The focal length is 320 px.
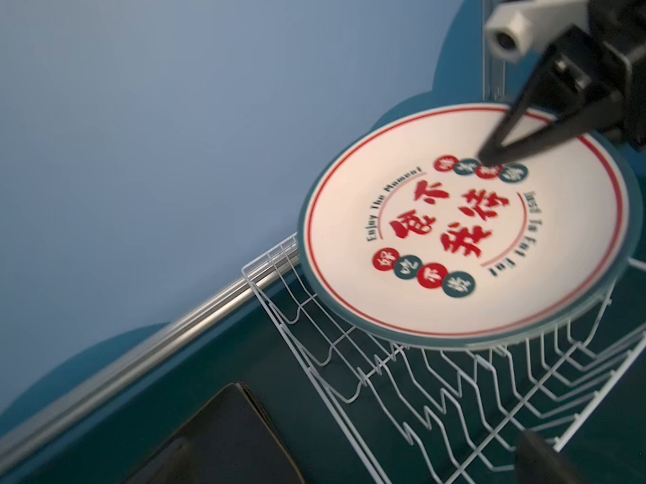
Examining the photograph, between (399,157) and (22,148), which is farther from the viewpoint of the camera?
(22,148)

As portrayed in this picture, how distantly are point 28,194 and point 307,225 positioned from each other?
0.396 m

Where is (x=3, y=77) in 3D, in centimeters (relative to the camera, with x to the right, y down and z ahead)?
(-32.6, -15.8, 37.4)

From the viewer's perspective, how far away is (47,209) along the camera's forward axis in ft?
1.405

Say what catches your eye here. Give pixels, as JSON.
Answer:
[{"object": "white wire dish rack", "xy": [443, 396]}]

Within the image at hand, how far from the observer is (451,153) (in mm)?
229

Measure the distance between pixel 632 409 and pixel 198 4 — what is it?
0.657m

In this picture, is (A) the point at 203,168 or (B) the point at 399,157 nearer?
(B) the point at 399,157

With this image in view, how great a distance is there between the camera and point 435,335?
0.141 metres

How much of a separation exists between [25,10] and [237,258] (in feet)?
1.170

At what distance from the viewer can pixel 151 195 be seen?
47.8cm

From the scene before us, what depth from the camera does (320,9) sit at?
1.650 ft

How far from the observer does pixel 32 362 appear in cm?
47.3

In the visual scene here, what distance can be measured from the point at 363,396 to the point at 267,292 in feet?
0.856

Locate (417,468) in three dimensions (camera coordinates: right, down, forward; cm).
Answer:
(10.2, 22.8, 32.0)

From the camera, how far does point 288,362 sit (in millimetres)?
476

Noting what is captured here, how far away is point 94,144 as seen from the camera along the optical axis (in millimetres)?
427

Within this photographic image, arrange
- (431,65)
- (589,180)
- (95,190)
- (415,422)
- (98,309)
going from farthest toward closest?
(431,65) > (98,309) > (95,190) > (415,422) > (589,180)
